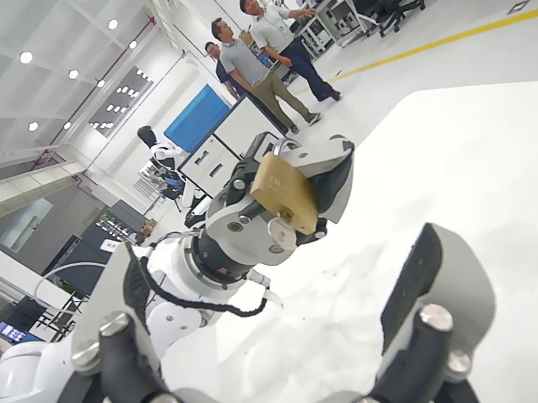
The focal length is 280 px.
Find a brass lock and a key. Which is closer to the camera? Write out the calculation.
Brass lock: at (284, 188), depth: about 16.6 cm
Key: at (282, 233), depth: about 20.0 cm
Compare the depths: 16.6 < 20.0
Closer: brass lock
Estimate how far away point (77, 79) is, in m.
5.268
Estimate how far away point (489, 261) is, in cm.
24.3
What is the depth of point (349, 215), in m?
0.448
